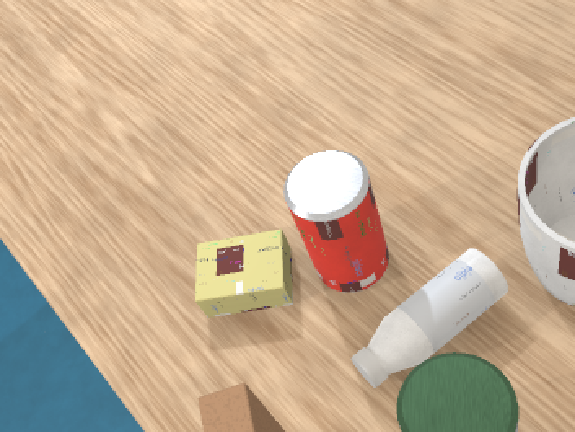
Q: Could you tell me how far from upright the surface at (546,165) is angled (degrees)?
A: ~3 degrees
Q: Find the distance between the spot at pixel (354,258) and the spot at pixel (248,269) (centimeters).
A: ~10 centimetres
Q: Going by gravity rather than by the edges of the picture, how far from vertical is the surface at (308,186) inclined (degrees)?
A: ~90 degrees
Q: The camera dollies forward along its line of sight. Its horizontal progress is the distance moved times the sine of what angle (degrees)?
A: ~37 degrees
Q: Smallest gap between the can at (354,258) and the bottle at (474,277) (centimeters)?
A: ~4 centimetres
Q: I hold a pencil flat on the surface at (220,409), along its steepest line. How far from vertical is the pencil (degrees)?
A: ~90 degrees
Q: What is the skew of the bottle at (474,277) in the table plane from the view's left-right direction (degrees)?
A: ~36 degrees
